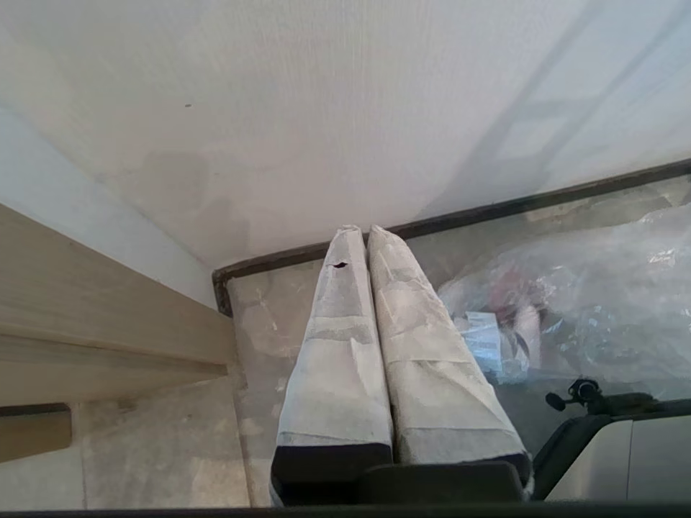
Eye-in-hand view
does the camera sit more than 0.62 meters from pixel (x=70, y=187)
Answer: No.
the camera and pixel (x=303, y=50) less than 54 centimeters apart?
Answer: Yes.
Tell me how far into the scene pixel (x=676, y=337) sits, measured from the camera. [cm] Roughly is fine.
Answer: 52 centimeters.
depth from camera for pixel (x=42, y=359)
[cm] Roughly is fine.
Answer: 29 centimeters.
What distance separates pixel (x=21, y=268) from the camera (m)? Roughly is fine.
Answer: 0.26 meters.
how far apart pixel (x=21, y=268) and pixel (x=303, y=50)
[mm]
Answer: 222 millimeters.
